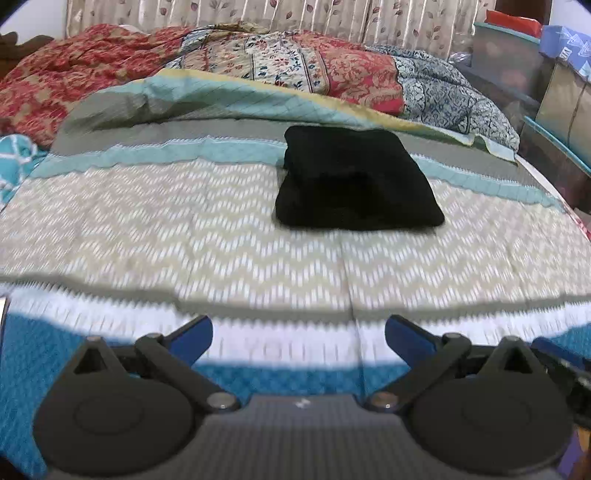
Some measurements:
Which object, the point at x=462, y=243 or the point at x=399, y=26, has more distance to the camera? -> point at x=399, y=26
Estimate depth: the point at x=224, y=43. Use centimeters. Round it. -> 65
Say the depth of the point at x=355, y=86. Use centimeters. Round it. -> 59
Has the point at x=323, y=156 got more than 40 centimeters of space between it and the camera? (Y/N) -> N.
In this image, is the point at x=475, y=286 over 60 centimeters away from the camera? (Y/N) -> N.
